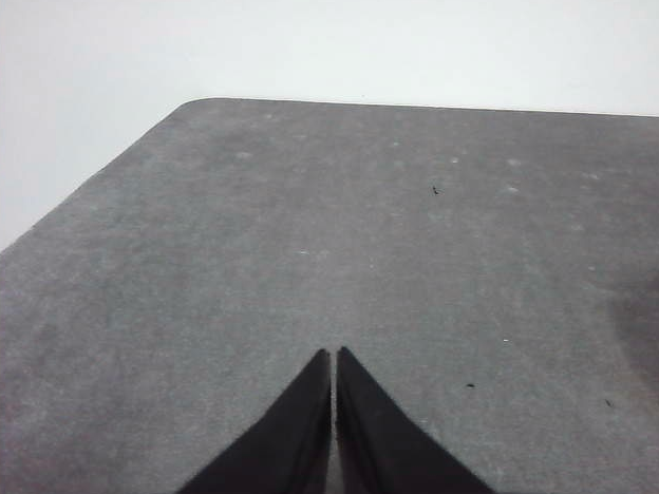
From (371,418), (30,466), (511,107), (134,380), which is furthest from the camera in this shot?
(511,107)

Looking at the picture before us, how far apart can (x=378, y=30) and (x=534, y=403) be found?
0.538m

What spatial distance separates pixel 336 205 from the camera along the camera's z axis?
1.454 ft

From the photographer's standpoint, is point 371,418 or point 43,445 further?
point 43,445

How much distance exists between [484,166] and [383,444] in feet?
1.598

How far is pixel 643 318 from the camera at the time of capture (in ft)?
1.038

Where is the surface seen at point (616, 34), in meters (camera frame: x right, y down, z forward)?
(0.371, -0.276, 0.618)

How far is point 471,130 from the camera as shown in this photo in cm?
61.7

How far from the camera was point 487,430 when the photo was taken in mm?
245

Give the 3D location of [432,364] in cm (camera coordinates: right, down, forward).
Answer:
(6.0, 6.9, 28.1)

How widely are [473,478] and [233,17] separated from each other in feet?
2.265

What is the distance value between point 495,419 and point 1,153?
84.9 centimetres

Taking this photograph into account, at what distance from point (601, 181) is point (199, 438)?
45.8cm

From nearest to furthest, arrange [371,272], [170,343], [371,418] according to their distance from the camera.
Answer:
[371,418]
[170,343]
[371,272]

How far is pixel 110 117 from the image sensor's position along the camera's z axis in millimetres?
739

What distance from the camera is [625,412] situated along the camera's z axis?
0.254m

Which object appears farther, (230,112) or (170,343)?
(230,112)

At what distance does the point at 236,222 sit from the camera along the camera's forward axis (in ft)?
1.361

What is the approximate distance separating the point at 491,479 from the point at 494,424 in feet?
0.104

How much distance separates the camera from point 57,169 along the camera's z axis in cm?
79.2

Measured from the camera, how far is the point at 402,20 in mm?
633

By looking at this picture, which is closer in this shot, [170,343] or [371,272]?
[170,343]

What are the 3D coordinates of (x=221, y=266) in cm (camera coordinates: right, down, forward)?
(-8.1, 1.5, 36.0)
